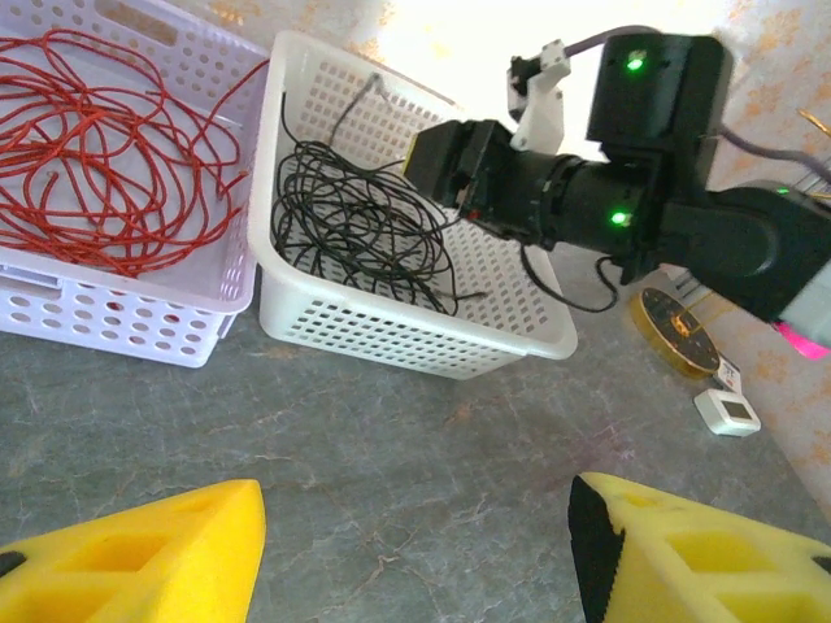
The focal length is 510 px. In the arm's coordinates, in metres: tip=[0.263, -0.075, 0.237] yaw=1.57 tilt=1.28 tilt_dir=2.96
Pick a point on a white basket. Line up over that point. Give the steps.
White basket: at (169, 314)
Spot straight below the gripper: below the image
Error right in the image: about -0.062 m
Error up in the image: about 0.164 m
Image right, in the arm's axes = (cos(yaw), sin(yaw)) = (cos(1.57), sin(1.57)) = (0.001, 1.000)
Image up, in the arm's axes = (-sin(yaw), cos(yaw)) = (-1.000, 0.001)
Move = error right * image right + error up * image up = -0.062 * (0.001, 1.000) + 0.164 * (-1.000, 0.001) = (-0.164, -0.062) m
Target = tip + move = (0.263, -0.075) + (-0.164, -0.062) = (0.099, -0.137) m
Length of the move = sqrt((-0.164)^2 + (-0.062)^2) = 0.175 m
Already lined up (within 0.02 m)? 0.175 >= 0.02, so no
